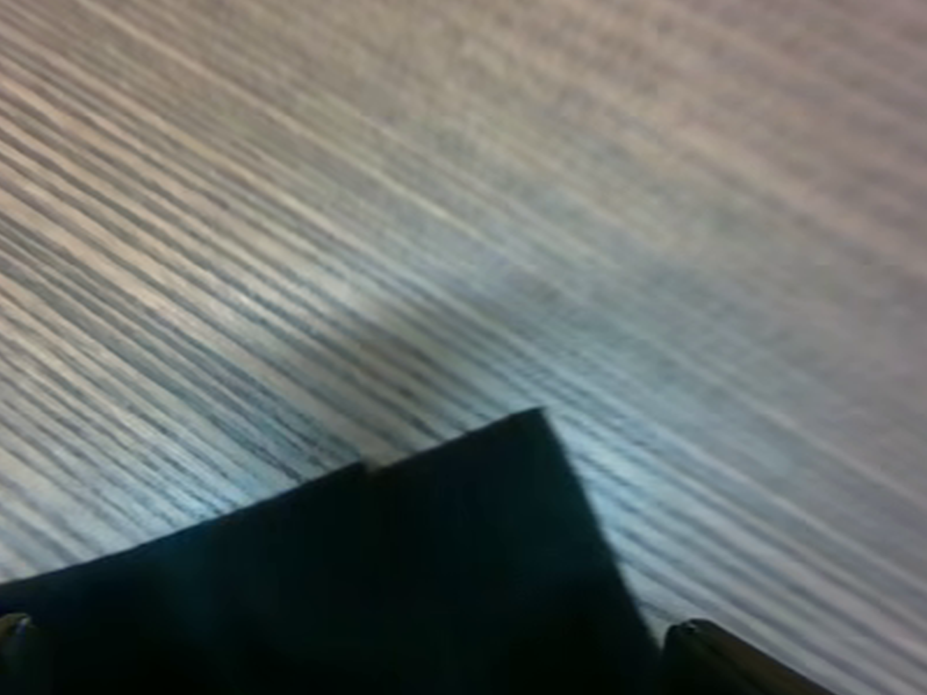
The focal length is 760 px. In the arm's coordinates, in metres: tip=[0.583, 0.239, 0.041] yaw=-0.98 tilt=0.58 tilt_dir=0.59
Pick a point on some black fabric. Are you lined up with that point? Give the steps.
Black fabric: at (372, 642)
Where the gripper would land: (352, 612)
Offset right in the image ≈ 0.004 m
Offset up in the image ≈ -0.005 m
Image right, in the arm's axes = (cos(yaw), sin(yaw)) = (cos(-0.98), sin(-0.98)) = (0.557, -0.830)
Image up, in the arm's axes = (-sin(yaw), cos(yaw)) = (0.830, 0.557)
Move = offset right × image right + offset up × image up = 0.004 × (0.557, -0.830) + (-0.005) × (0.830, 0.557) = (-0.002, -0.006) m
Target = tip + move = (0.583, 0.239) + (-0.002, -0.006) = (0.581, 0.233) m
Distance to move = √((-0.002)² + (-0.006)²) = 0.006 m
Lined up (within 0.02 m)? 0.006 < 0.02, so yes
